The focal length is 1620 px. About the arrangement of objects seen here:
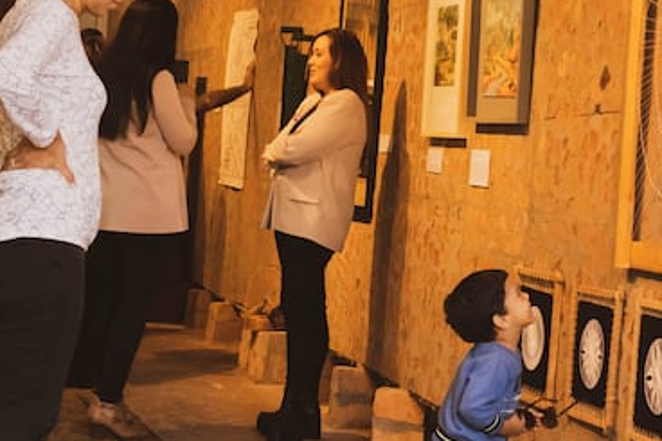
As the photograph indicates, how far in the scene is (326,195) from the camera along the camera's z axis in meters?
6.72

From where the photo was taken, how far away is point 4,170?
3.80 metres

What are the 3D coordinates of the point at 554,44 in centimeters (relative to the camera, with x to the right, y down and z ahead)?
(79, -62, 569)

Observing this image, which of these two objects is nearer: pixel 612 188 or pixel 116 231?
pixel 612 188

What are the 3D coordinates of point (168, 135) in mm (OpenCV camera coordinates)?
(-667, -347, 6665)

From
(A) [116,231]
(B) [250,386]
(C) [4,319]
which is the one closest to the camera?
(C) [4,319]

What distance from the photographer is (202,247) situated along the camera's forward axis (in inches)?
488

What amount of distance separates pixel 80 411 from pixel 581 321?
2.91 meters

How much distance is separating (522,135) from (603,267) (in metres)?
0.90

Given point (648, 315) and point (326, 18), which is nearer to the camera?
point (648, 315)

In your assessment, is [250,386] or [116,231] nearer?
[116,231]

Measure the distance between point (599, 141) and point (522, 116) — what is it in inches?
26.5

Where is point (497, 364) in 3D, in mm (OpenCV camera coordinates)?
(441, 381, 4269)

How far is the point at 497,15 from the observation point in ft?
20.2

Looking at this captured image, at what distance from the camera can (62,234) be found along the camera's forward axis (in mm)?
3768

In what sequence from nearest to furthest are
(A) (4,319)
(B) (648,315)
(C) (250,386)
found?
(A) (4,319), (B) (648,315), (C) (250,386)

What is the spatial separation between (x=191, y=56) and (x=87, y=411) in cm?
663

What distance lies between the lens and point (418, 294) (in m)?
7.02

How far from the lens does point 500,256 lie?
19.8ft

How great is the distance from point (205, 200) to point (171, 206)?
5.72 meters

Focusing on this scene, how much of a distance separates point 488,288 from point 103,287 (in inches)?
137

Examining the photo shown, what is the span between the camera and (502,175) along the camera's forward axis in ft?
20.0

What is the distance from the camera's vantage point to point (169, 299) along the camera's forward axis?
1205cm
